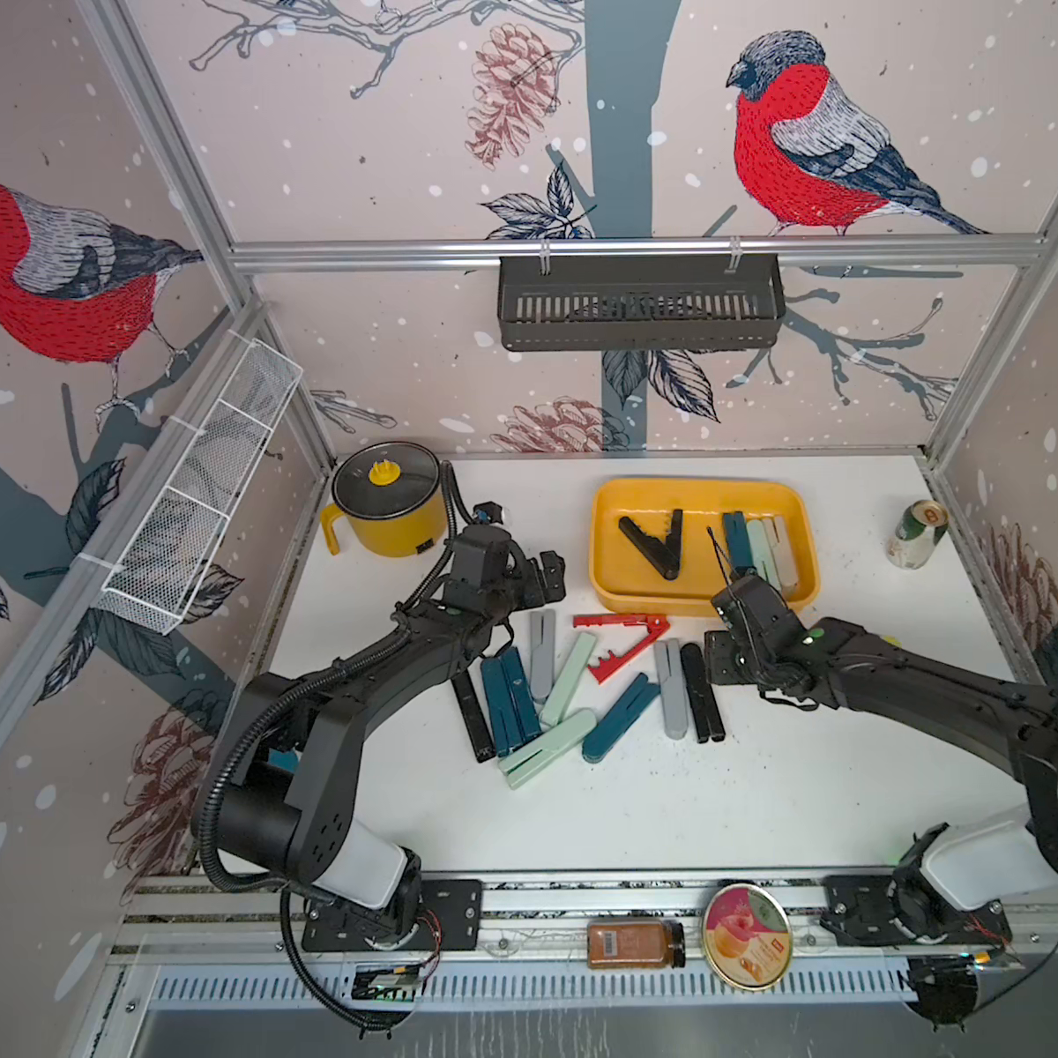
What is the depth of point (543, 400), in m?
1.189
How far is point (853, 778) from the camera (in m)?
0.852
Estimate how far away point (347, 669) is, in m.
0.505
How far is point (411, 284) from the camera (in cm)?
101.4
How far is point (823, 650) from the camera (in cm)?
62.3
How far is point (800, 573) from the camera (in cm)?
102.6
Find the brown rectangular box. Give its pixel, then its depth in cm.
(609, 945), 69.1 cm
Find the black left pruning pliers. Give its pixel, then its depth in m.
(482, 747), 0.858 m
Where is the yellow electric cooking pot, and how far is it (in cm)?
(389, 494), 101.5 cm
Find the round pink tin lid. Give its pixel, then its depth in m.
(748, 936), 0.700 m
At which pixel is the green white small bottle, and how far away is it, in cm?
(921, 525), 98.7 cm
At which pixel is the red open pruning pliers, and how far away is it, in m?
(607, 667), 0.942 m
